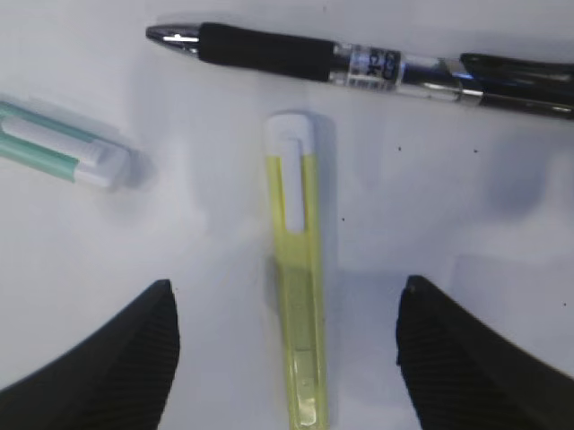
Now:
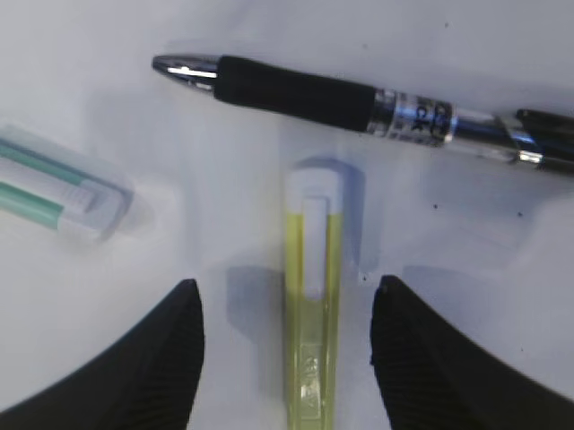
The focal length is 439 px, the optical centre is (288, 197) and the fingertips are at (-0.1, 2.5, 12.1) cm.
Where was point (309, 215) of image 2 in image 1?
[285, 155]
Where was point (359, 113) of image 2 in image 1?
[320, 64]
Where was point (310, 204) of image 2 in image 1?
[285, 145]
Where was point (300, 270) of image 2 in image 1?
[281, 207]
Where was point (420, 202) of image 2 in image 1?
[384, 144]
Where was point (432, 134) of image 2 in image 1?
[385, 77]
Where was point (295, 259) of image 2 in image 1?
[276, 197]
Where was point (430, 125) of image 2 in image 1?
[382, 70]
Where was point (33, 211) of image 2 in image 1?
[53, 165]
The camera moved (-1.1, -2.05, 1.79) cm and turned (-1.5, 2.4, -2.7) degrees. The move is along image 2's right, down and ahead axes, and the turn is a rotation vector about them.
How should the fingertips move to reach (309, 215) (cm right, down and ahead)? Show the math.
In image 1: (285, 155)
Lens distortion: small
Without the rotation = (285, 155) rotated by (1.5, -2.4, 2.7) degrees = (269, 143)
Parallax in y = 143 − 215 = -72 px
Pixels from centre = 143 − 197 = -54 px
Depth = (focal length × move down − pixels from centre × move ahead) ÷ parallax = (439 × (-2.05) − (-54) × 1.79) ÷ (-72) = (-899.95 − (-96.66)) ÷ (-72) = -803.29 ÷ (-72) = 11.2 cm
Right of the camera = (x − centre x) × depth ÷ focal length = (309 − 288) × 11.2 ÷ 439 = 0.5 cm
Down from the camera = (y − centre y) × depth ÷ focal length = (215 − 197) × 11.2 ÷ 439 = 0.5 cm
Offset = (right, down, depth) − fingertips = (0.5, 0.5, 11.2) − (-0.1, 2.5, 12.1) = (0.6, -2.0, -0.9) cm
Between the fingers? no
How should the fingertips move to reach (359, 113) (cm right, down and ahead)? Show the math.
In image 1: (320, 64)
Lens distortion: small
Without the rotation = (320, 64) rotated by (1.5, -2.4, 2.7) degrees = (308, 53)
Parallax in y = 53 − 113 = -60 px
Pixels from centre = 53 − 197 = -144 px
Depth = (focal length × move down − pixels from centre × move ahead) ÷ parallax = (439 × (-2.05) − (-144) × 1.79) ÷ (-60) = (-899.95 − (-257.76)) ÷ (-60) = -642.19 ÷ (-60) = 10.7 cm
Right of the camera = (x − centre x) × depth ÷ focal length = (359 − 288) × 10.7 ÷ 439 = 1.7 cm
Down from the camera = (y − centre y) × depth ÷ focal length = (113 − 197) × 10.7 ÷ 439 = -2.0 cm
Offset = (right, down, depth) − fingertips = (1.7, -2.0, 10.7) − (-0.1, 2.5, 12.1) = (1.8, -4.5, -1.4) cm
Between the fingers? no
